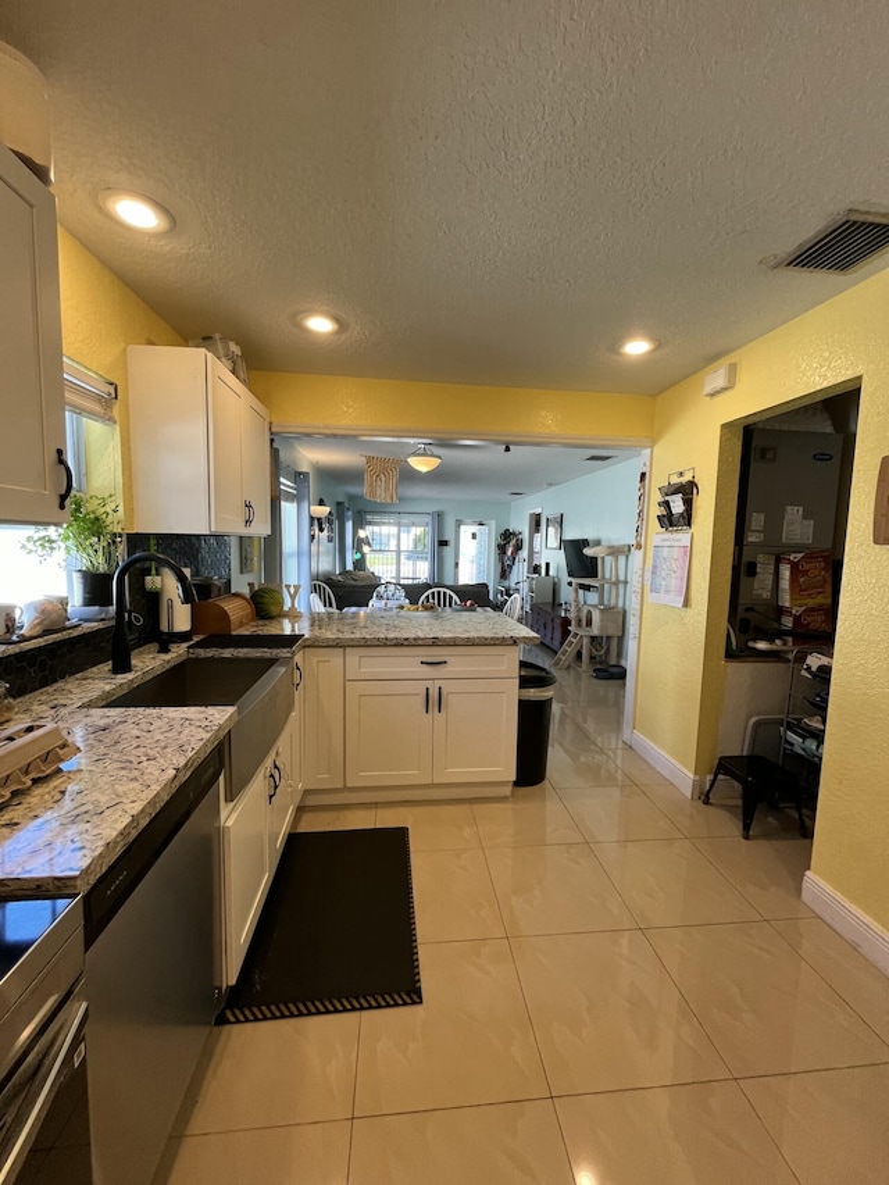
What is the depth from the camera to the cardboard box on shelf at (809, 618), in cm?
276.6
